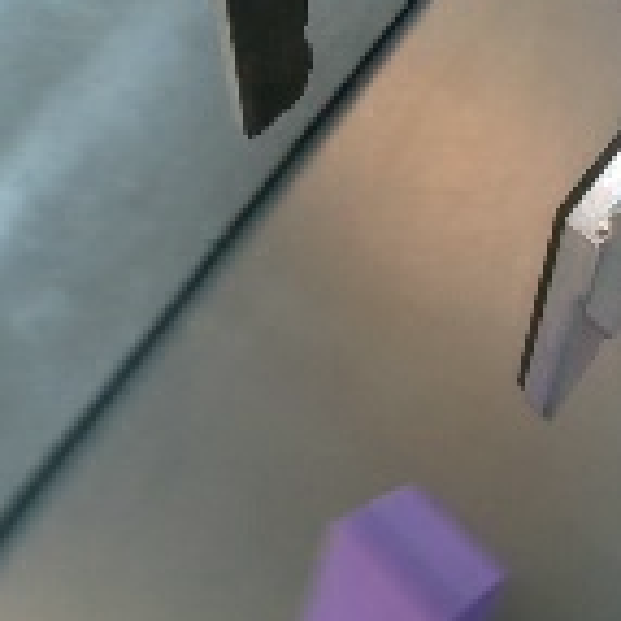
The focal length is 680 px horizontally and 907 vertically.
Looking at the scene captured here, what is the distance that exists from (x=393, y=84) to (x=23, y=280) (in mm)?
181

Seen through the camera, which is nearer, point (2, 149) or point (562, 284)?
point (562, 284)

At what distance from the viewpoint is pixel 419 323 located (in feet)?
0.899

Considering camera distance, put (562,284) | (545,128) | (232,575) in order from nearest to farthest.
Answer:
1. (562,284)
2. (232,575)
3. (545,128)

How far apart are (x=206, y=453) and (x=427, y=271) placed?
0.352ft

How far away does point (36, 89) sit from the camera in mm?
296

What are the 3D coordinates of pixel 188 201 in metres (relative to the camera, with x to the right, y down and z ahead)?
(-0.054, -0.036, 0.311)

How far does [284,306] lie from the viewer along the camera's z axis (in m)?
0.297

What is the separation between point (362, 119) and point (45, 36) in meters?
0.142

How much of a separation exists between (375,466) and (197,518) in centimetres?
7.2

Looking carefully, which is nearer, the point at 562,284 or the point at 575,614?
the point at 562,284

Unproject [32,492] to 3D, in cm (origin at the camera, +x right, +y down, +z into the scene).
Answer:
(-11.7, 5.8, 29.2)

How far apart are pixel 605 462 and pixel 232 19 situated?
168mm

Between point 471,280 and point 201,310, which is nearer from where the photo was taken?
point 471,280

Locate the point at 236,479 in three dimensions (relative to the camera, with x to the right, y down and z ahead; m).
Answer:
(-0.029, 0.050, 0.267)

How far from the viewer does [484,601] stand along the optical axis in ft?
0.491

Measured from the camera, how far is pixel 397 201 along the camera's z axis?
303mm

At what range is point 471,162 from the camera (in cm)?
30.2

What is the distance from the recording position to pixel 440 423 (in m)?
0.253

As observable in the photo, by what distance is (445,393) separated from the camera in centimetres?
25.7

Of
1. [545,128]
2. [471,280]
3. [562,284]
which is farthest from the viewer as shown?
[545,128]

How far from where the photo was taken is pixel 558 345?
116mm
